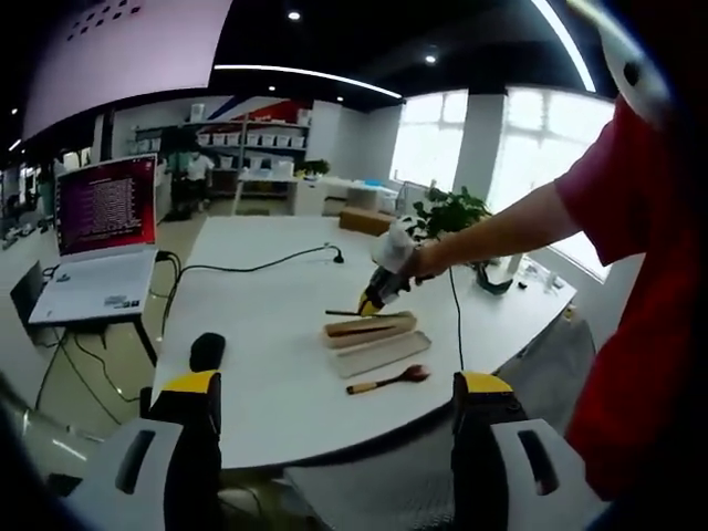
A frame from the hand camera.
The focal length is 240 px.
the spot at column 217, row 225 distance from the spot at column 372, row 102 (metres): 5.68
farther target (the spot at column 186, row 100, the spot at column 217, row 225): spot at column 186, row 100
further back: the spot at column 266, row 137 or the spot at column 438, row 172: spot at column 266, row 137
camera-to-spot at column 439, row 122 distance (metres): 3.25
